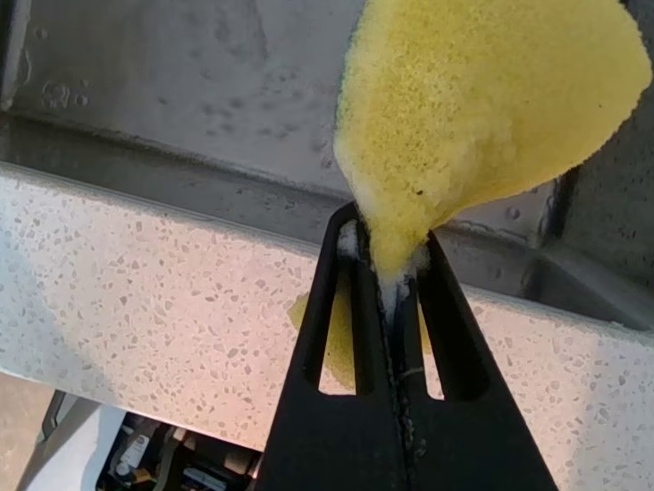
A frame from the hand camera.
Prompt: Give the pixel coordinates of a sponge.
Response: x=477, y=75

